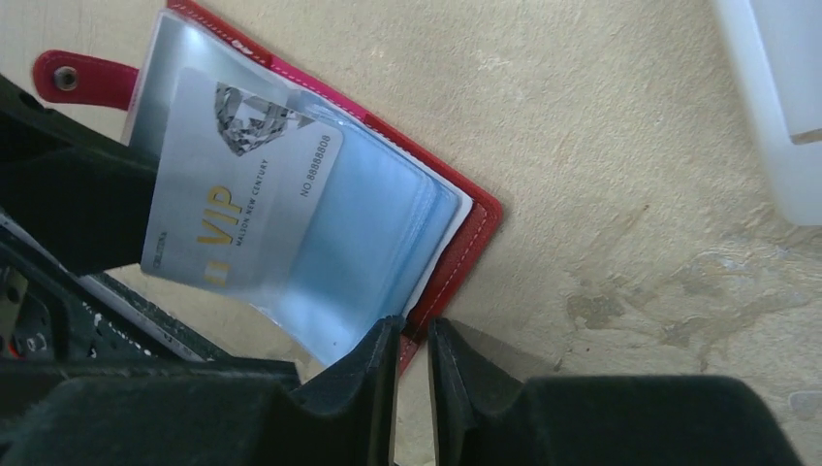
[request] fingertips to the card holder at pixel (104, 94) under 0.2 m?
A) Yes
B) No
[reply] A)
